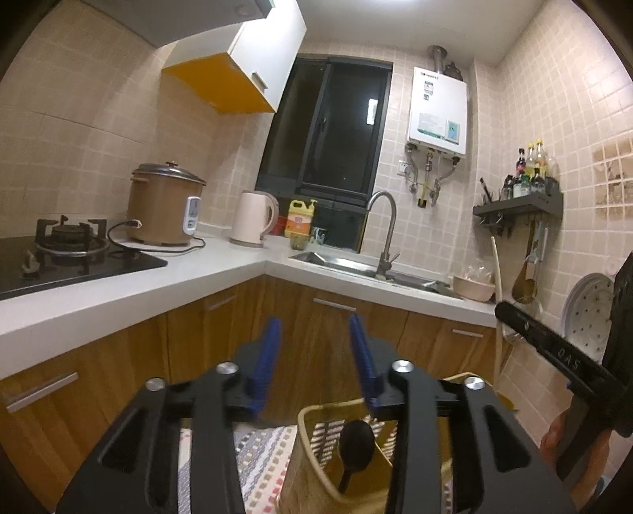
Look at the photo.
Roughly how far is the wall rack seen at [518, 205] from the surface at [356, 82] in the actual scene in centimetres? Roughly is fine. 125 centimetres
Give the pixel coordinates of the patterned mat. [261, 454]
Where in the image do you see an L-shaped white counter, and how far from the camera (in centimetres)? [221, 269], 55 centimetres
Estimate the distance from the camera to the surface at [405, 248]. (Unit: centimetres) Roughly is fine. 128 centimetres
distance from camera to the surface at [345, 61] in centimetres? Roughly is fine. 122 centimetres
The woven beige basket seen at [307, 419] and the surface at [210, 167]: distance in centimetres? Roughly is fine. 132 centimetres
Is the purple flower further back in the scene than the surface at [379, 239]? I don't see a purple flower.
